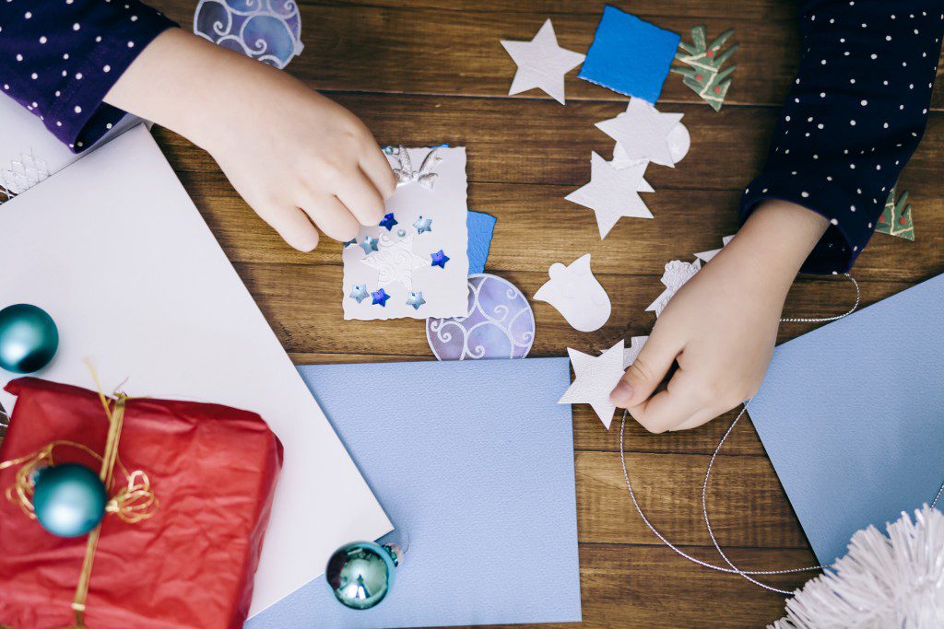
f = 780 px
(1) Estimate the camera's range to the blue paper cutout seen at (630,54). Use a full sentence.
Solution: The blue paper cutout seen at (630,54) lies at roughly 53.5 cm from the camera.
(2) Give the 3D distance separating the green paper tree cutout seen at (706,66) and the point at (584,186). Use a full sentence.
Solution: Measured point to point, the green paper tree cutout seen at (706,66) and the point at (584,186) are 12.2 cm apart.
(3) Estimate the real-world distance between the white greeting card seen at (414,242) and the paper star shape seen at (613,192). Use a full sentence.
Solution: In the real scene, the white greeting card seen at (414,242) and the paper star shape seen at (613,192) are separated by 13.8 cm, point to point.
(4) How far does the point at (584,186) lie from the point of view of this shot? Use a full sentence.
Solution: The range from the camera to the point at (584,186) is 52.3 cm.
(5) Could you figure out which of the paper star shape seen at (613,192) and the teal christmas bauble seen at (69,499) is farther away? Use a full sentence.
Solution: Between the paper star shape seen at (613,192) and the teal christmas bauble seen at (69,499), the one lying at greater depth is the paper star shape.
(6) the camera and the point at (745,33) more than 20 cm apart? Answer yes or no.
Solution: yes
